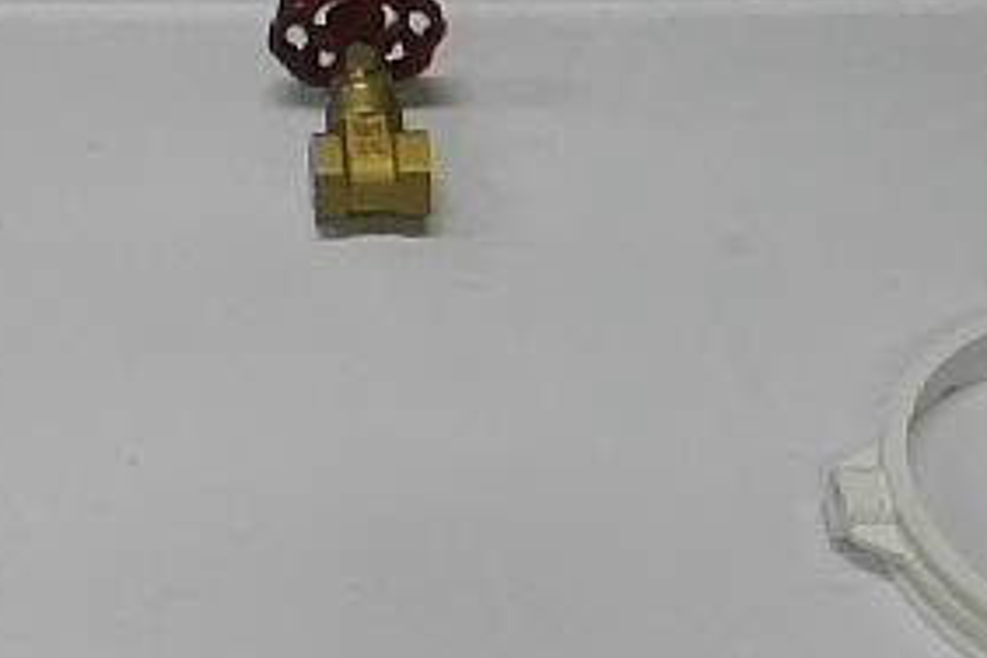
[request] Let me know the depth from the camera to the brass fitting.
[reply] Looks like 481 millimetres.
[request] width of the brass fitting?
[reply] Approximately 28 millimetres.
